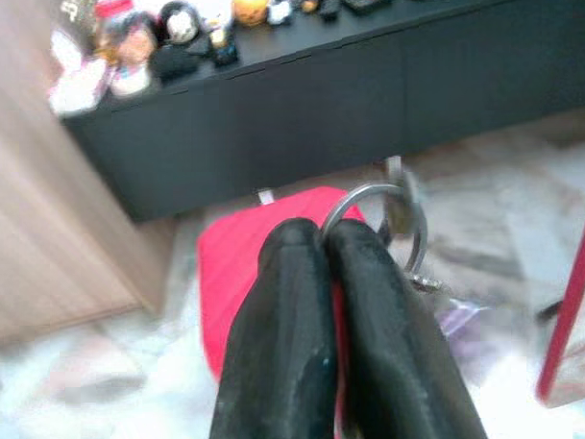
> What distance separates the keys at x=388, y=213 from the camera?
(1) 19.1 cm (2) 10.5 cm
2
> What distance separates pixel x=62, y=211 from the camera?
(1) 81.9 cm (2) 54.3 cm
1
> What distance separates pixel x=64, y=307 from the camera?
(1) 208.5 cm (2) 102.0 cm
2
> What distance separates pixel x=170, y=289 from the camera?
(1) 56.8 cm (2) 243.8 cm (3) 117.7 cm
3
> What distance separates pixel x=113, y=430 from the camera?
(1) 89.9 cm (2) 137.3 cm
1
